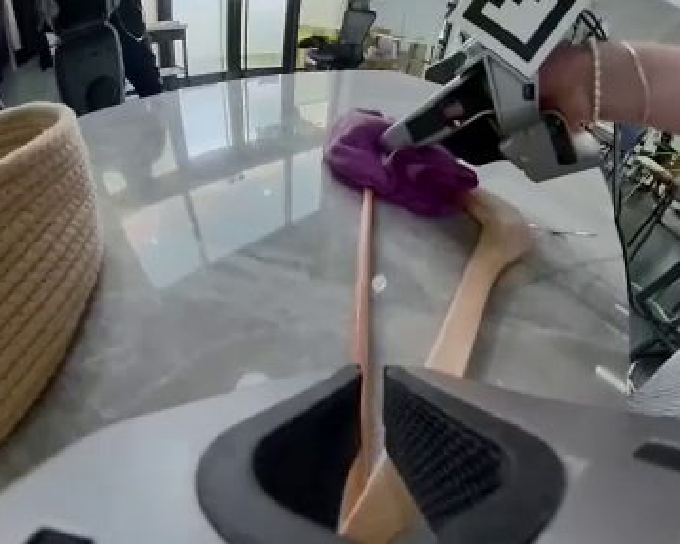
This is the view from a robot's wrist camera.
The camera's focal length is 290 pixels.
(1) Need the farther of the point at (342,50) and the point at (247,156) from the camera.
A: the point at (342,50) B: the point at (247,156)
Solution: A
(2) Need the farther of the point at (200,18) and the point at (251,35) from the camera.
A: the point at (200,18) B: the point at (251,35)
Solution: B
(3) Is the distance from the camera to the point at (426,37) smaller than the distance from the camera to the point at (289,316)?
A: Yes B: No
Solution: B
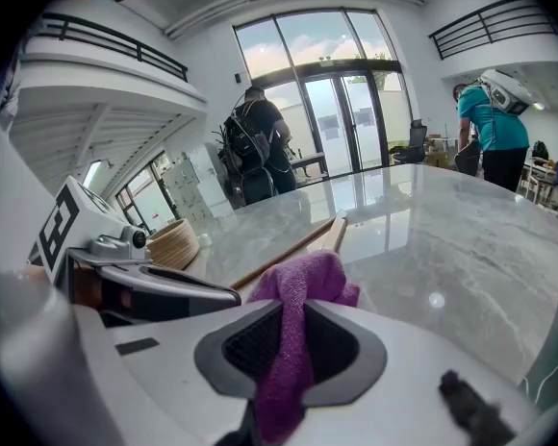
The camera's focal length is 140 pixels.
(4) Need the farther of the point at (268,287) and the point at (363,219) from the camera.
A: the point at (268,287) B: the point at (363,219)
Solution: B
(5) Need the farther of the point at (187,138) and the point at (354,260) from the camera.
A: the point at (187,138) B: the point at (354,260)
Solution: A
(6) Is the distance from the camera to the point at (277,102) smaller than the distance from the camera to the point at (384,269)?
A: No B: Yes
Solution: A
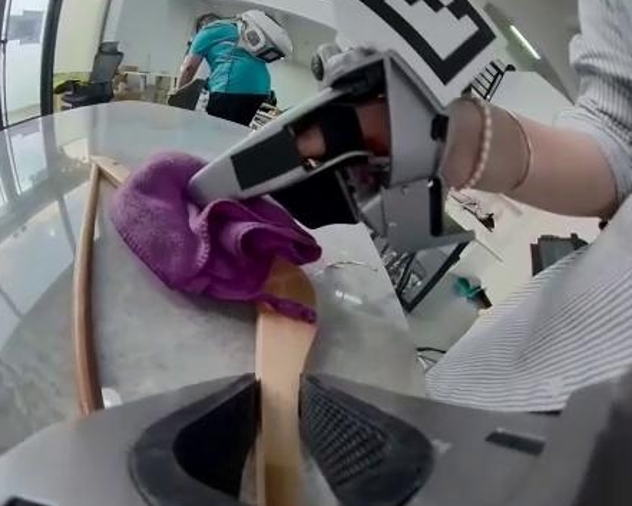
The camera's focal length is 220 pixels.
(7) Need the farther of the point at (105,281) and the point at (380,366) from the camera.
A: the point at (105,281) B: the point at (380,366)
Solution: B
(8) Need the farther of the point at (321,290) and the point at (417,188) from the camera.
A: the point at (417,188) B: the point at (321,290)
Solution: B
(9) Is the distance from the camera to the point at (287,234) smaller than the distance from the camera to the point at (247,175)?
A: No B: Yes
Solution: A
